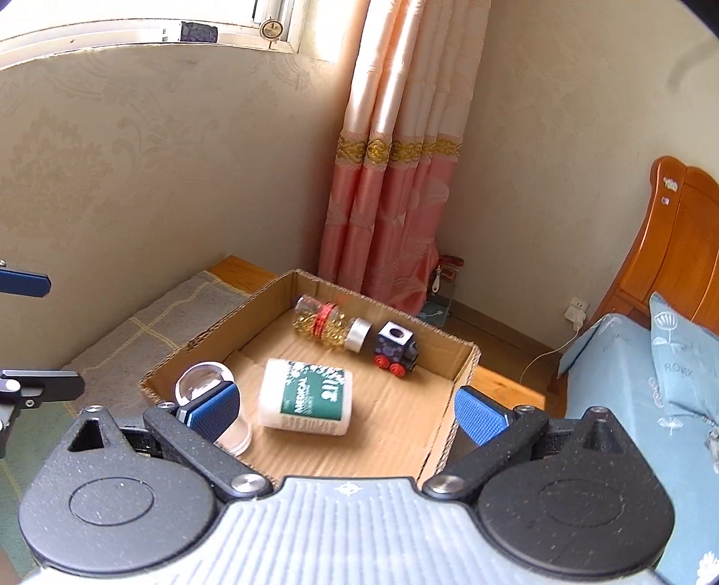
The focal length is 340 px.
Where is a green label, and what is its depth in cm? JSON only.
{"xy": [313, 389], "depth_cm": 29.6}
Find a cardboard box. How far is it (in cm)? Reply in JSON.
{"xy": [403, 429], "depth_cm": 33.1}
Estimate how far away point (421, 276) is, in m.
1.11
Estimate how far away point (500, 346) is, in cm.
131.4
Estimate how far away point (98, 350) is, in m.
0.34
